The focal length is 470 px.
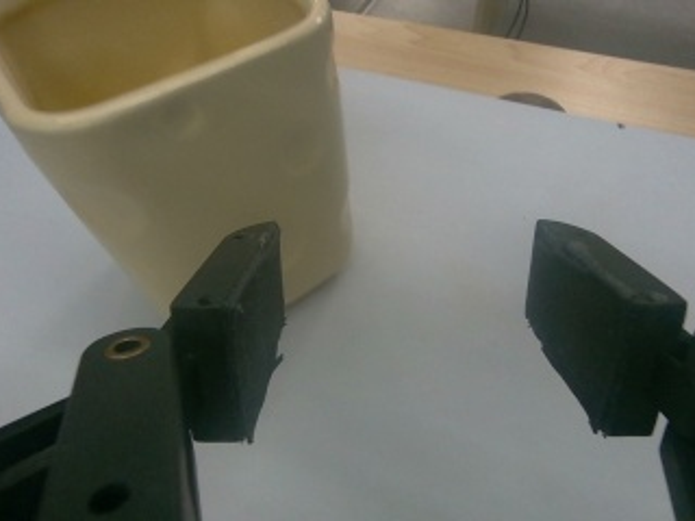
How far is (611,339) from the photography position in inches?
2.94

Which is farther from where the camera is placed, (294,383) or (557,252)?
(294,383)

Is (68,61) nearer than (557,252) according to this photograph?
No

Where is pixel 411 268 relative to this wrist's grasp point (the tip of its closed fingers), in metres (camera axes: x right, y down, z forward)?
(0.013, -0.003, 0.094)

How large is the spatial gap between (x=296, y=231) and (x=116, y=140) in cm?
6.7

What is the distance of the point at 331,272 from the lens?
19.8 cm

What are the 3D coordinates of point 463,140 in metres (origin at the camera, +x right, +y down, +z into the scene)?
(0.063, -0.065, 0.250)

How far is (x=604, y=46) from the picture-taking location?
4.671 ft

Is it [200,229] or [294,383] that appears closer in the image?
[200,229]

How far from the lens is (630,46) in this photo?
1.418 m

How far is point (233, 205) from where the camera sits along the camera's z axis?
0.142 metres

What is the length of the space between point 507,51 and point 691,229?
0.626ft

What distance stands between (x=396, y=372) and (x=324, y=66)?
111 mm

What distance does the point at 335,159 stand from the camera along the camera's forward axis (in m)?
0.155

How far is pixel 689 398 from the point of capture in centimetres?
6.7

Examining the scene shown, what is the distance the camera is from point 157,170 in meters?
0.122

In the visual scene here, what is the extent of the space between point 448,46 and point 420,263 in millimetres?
211

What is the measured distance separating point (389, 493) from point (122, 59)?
0.175 metres

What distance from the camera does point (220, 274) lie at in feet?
0.273

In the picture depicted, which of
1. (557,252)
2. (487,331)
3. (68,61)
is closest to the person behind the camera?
(557,252)

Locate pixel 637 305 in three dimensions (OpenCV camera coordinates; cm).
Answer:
(4.4, 0.7, 7.0)

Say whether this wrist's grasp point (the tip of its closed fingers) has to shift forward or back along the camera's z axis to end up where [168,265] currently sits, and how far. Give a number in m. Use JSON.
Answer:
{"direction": "forward", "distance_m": 0.032}

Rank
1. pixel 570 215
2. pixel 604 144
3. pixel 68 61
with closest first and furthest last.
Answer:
pixel 68 61 → pixel 570 215 → pixel 604 144

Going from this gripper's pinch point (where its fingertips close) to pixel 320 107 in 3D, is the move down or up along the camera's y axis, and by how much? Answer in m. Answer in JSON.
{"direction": "up", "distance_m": 0.050}

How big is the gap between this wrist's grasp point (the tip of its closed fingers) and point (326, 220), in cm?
6.9

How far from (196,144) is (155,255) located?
4.0 cm

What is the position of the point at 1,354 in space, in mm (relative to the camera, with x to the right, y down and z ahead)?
(-139, 38, 197)
